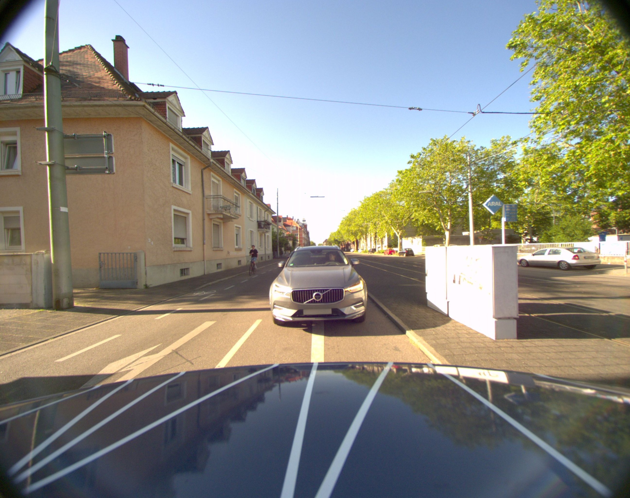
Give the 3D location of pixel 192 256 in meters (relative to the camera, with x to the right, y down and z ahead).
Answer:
(-7.16, 0.29, 12.76)

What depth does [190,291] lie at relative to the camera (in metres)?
9.56

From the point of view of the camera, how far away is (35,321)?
5385mm

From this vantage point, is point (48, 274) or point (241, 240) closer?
point (48, 274)

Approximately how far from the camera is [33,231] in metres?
9.26

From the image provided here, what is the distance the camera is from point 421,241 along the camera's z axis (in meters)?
42.3

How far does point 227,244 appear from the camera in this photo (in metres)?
17.7

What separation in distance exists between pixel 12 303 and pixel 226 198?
10.5m

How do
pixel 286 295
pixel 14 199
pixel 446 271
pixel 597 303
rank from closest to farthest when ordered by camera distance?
1. pixel 286 295
2. pixel 446 271
3. pixel 597 303
4. pixel 14 199

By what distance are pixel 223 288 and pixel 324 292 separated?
8112 mm

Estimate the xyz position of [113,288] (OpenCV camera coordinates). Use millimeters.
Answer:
(-8104, 1470, 8851)

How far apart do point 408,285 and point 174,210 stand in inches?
460

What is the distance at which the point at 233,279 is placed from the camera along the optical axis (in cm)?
1345

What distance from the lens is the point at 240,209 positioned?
20.9m

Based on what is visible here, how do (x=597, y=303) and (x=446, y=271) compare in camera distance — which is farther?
(x=597, y=303)

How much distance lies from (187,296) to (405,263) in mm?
16877

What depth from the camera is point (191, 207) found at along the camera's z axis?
41.8 feet

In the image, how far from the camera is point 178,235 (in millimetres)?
11829

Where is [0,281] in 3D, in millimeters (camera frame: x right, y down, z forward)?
(-8284, 801, 5808)

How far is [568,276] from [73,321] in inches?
776

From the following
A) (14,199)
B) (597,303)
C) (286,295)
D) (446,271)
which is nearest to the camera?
(286,295)

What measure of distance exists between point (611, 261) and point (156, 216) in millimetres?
27336

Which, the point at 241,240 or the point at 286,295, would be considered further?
the point at 241,240
